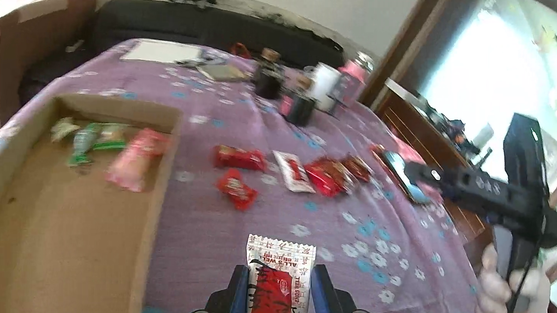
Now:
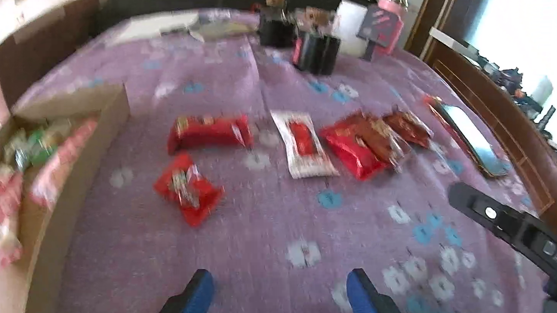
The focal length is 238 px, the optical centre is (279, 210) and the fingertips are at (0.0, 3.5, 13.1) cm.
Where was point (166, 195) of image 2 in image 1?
[223, 191]
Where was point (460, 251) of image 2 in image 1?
[389, 243]
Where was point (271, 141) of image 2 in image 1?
[275, 169]
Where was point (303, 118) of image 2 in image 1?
[293, 157]
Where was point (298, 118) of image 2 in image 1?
[291, 157]
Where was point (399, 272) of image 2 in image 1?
[351, 247]
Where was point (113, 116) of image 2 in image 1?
[177, 133]
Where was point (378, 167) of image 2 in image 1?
[338, 191]
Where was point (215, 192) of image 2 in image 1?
[253, 194]
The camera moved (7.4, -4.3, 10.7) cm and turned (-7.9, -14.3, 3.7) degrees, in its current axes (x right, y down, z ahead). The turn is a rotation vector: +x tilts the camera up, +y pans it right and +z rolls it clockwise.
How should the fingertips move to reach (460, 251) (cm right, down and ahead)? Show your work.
In image 1: (389, 243)
Lens distortion: too large to triangulate
Depth: about 16.5 cm
Right of the camera: about 16.2 cm
Down from the camera: about 3.7 cm
Offset = (right, down, depth) - fingertips = (16.2, 3.7, 16.5) - (0.0, 3.5, 13.1) = (16.2, 0.2, 3.4) cm
Between the fingers? no
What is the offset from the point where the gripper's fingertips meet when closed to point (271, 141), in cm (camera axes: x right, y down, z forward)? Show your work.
In image 1: (275, 169)
Lens distortion: small
Corrected for the turn = (275, 169) rotated by (7.9, 14.3, -3.7) degrees = (332, 131)
Disparity in x = 332 - 271 = 61 px
Pixels from centre = 332 - 279 = 53 px
Depth = (focal length * move right - pixels from centre * move ahead) / disparity = (238 * 7.4 - 53 * 10.7) / 61 = (1761.2 - 567.1) / 61 = 1194.1 / 61 = 19.6 cm
Right of the camera: about -0.7 cm
Down from the camera: about -5.9 cm
Offset = (right, down, depth) - fingertips = (-0.7, -5.9, 19.6) - (0.0, 3.5, 13.1) = (-0.7, -9.4, 6.5) cm
Between the fingers? no
